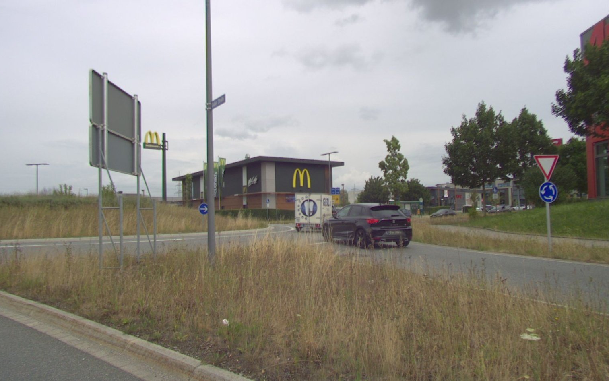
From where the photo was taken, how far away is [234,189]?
70237 millimetres

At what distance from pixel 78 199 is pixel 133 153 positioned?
16698mm

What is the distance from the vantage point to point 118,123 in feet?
24.9

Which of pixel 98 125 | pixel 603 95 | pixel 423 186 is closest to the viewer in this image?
pixel 98 125

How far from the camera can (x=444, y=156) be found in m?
30.6

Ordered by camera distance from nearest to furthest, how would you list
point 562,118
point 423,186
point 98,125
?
point 98,125 < point 562,118 < point 423,186

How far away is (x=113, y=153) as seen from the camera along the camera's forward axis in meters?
7.34

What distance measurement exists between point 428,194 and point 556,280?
67.4m

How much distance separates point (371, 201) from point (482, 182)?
36.9m

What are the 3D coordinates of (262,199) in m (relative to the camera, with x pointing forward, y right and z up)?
(62.08, -6.59, -1.34)

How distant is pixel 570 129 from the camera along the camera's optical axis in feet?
58.4

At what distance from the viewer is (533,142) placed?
36.3m

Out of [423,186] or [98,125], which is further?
[423,186]

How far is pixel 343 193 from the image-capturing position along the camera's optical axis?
39.2 metres

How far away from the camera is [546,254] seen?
11398mm

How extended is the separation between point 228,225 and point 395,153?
12.5 metres

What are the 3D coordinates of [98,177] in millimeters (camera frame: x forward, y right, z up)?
(6638, -3479, 220)

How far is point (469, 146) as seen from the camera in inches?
1133

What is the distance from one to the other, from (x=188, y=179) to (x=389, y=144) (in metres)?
29.1

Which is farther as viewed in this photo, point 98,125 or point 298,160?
point 298,160

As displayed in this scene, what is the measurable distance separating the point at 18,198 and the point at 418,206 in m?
51.2

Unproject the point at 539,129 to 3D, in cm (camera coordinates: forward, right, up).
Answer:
(3526, 1995, 509)

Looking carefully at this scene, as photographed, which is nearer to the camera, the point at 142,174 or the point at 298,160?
the point at 142,174
